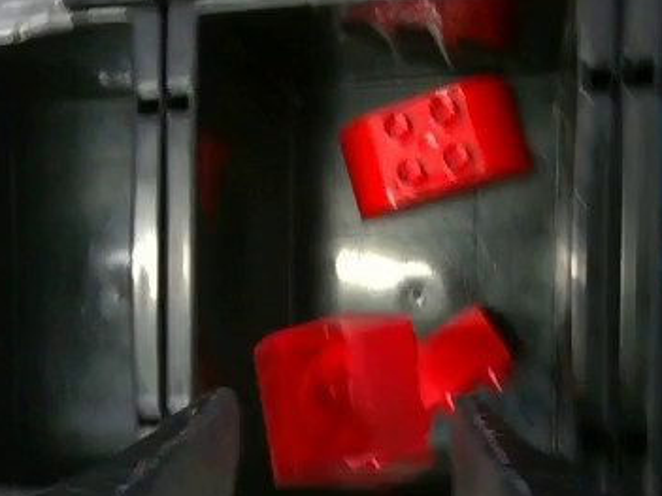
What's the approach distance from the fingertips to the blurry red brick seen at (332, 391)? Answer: Approximately 0.048 metres.
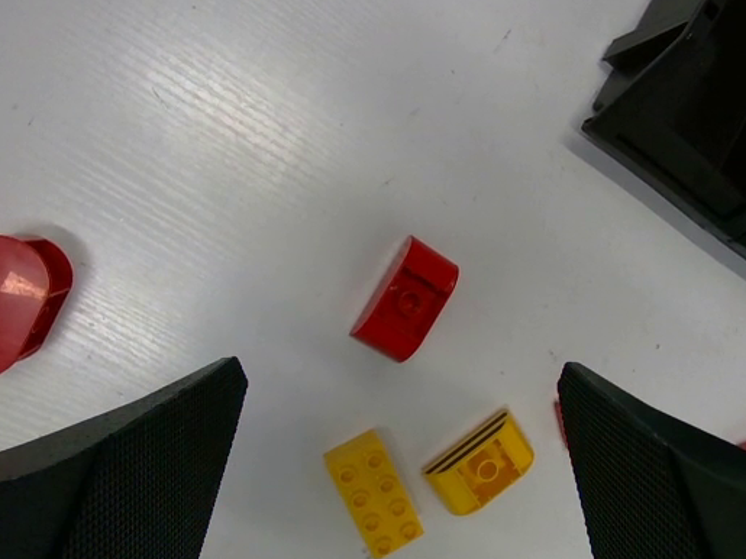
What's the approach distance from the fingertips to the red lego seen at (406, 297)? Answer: Approximately 0.108 metres.
